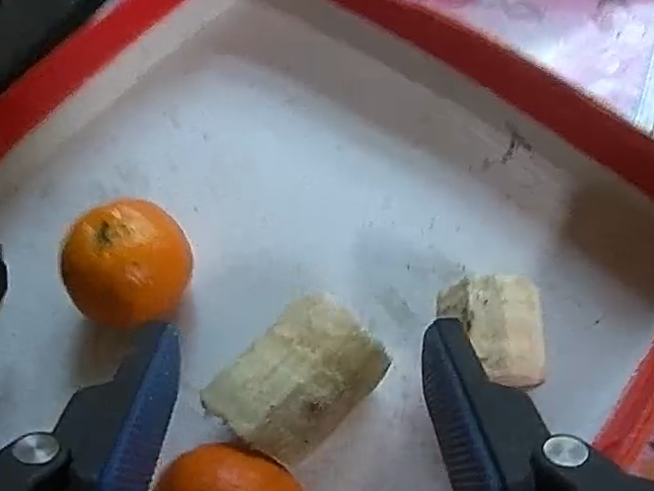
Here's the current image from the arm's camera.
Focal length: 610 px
Operator: Can the hand, opened 20 mm, get around the pale sugarcane chunk at (317, 363)? Reply YES or NO.
Robot: NO
Operator: Any idea how far the tray at (329, 135) is from the pale sugarcane chunk at (317, 363)?
Robot: Roughly 86 mm
